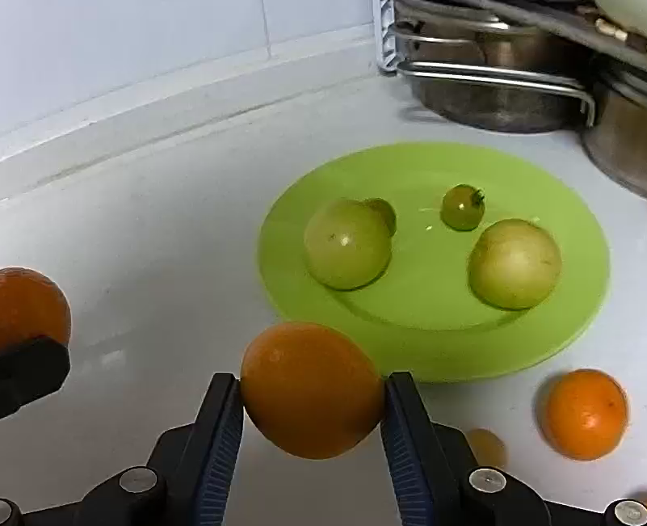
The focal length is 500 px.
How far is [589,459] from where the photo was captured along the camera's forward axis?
0.605 ft

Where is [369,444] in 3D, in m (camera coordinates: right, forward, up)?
(0.022, 0.221, -0.085)

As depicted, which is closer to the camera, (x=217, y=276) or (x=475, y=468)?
(x=475, y=468)

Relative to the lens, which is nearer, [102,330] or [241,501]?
[241,501]

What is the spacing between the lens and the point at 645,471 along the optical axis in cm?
18.6

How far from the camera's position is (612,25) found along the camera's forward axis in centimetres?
27.1

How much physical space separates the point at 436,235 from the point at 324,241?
0.296 ft

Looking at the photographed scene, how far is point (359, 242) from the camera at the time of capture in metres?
0.27

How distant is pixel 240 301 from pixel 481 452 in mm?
170

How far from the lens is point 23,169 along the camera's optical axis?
428 millimetres

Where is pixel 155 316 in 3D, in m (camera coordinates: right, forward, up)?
(-0.104, 0.297, -0.034)

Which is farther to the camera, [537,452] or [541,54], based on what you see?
[541,54]

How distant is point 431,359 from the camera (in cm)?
23.5

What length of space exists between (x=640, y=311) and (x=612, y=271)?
37 millimetres

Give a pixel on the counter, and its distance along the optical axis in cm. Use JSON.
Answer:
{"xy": [143, 263], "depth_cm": 33.6}

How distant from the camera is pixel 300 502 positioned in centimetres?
20.2

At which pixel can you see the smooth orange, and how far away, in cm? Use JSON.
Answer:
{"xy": [310, 388], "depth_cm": 10.9}

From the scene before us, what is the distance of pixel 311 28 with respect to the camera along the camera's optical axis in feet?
1.64

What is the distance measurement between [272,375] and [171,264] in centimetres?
24.0
